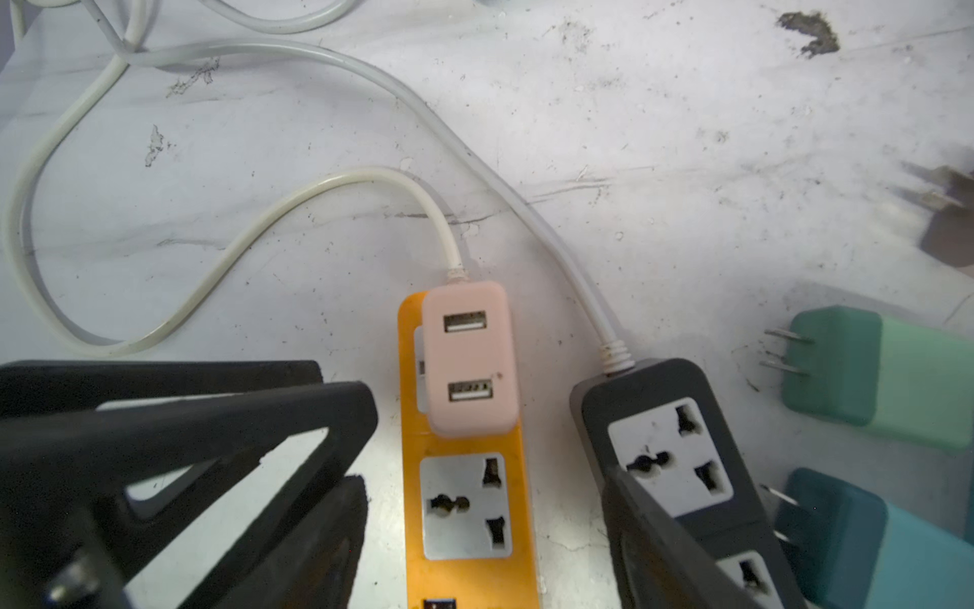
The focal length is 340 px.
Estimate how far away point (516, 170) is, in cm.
18.9
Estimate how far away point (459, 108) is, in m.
0.201
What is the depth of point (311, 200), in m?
0.204
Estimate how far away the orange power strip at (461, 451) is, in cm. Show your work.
Actual size: about 4.8 cm
Endpoints: (403, 453), (522, 449)
Size in the image = sqrt((522 - 403)^2 + (453 - 449)^2) = 119 px
Distance from the camera = focal length * actual size / size in the image = 340 * 4.8 / 119 = 13.7 cm
